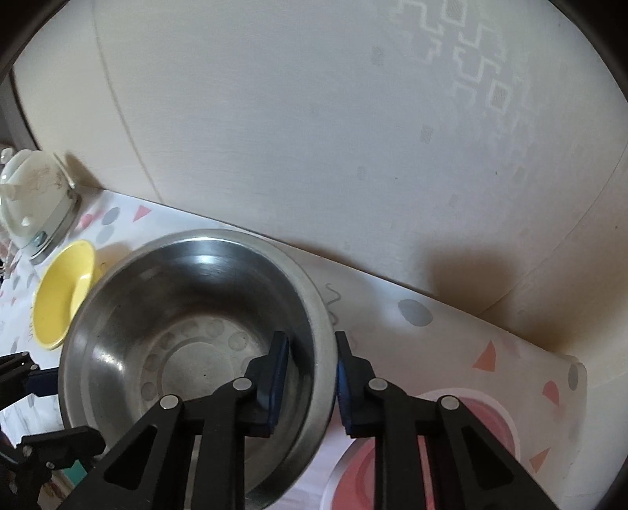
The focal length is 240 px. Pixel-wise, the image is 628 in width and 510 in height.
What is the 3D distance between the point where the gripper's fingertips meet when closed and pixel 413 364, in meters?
0.075

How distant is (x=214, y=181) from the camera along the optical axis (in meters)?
0.181

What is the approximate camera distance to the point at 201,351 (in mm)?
125

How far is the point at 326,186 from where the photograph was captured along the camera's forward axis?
0.495ft

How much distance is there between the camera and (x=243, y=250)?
0.406 feet

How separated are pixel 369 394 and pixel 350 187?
0.119 meters

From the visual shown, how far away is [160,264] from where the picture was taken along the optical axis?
125 millimetres

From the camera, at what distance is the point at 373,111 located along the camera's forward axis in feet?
0.323

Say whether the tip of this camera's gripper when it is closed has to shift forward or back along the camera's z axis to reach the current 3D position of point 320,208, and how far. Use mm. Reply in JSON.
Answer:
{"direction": "forward", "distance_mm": 39}

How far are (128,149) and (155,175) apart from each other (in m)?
0.047

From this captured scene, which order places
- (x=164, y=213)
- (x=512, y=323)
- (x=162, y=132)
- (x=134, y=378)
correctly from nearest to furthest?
(x=134, y=378)
(x=162, y=132)
(x=512, y=323)
(x=164, y=213)

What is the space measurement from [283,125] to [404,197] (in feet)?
0.276

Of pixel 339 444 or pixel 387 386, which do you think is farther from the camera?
pixel 339 444

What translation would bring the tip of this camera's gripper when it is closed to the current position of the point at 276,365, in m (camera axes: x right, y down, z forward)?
(-0.014, -0.002, -0.044)

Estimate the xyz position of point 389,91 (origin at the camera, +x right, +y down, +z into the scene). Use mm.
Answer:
(37, -85, 86)

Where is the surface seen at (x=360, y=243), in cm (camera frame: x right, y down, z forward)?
(3.8, -2.2, 18.1)

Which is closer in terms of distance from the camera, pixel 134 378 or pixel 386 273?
pixel 134 378

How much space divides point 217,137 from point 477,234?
0.619 ft

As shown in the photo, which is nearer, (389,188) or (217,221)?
(389,188)

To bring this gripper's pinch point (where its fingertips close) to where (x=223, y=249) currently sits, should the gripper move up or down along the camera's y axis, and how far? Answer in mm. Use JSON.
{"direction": "up", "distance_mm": 49}

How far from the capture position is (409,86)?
3.16 inches

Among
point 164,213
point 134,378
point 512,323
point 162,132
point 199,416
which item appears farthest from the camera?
point 164,213

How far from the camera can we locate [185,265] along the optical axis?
131 mm

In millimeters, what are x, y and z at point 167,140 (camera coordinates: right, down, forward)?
(-119, -110, 154)

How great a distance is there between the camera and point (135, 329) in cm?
11.6

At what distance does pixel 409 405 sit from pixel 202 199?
0.734 feet

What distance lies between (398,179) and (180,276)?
5.56 inches
